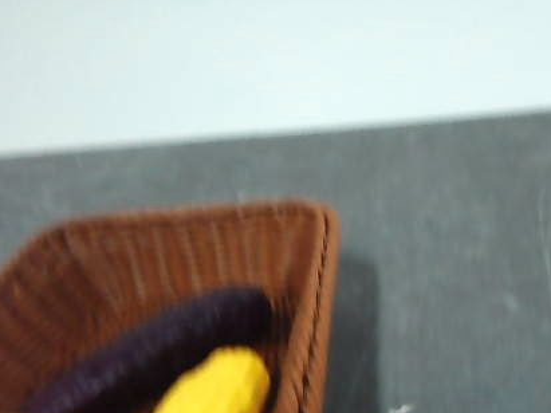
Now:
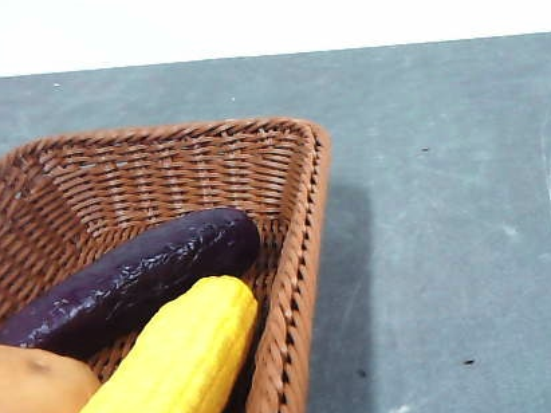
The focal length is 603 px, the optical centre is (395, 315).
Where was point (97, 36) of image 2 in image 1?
[120, 118]
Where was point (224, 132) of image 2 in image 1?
[240, 213]
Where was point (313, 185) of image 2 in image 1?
[322, 262]
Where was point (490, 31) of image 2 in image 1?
[489, 110]
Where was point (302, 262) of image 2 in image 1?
[312, 337]
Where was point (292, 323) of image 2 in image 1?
[304, 399]
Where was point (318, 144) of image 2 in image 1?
[328, 222]
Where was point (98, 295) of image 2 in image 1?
[119, 369]
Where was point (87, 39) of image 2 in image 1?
[111, 121]
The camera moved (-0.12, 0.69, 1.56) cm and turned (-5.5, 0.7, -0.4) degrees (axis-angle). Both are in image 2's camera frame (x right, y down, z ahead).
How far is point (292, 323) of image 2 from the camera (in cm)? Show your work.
Same point in image 1: (304, 399)
Lens distortion: small
With the camera's turn undone = (304, 399) rotated by (5.5, -0.7, 0.4) degrees = (297, 340)
Shift in y = 340 - 323 = 17 px
Pixels from centre = 340 - 315 = 25 px
Depth = (focal length * move down - pixels from centre * move ahead) / shift = (603 * 0.69 - 25 * 1.56) / 17 = (416.07 - 39) / 17 = 377.07 / 17 = 22.2 cm
